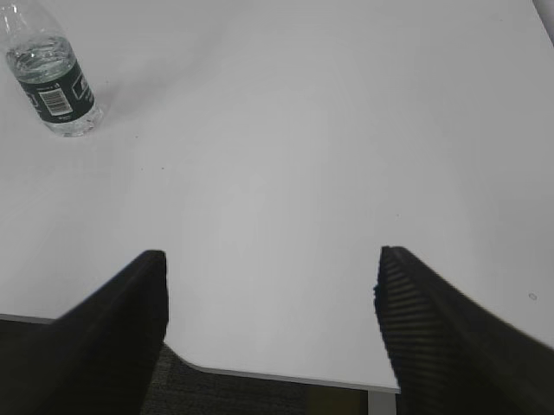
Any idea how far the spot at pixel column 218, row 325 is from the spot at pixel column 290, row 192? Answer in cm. 15.2 cm.
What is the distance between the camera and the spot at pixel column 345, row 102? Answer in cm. 52.1 cm.
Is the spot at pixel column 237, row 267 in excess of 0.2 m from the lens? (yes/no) Yes.
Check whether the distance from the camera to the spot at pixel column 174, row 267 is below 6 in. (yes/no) No.
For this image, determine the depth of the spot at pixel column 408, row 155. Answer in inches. 18.5 in.
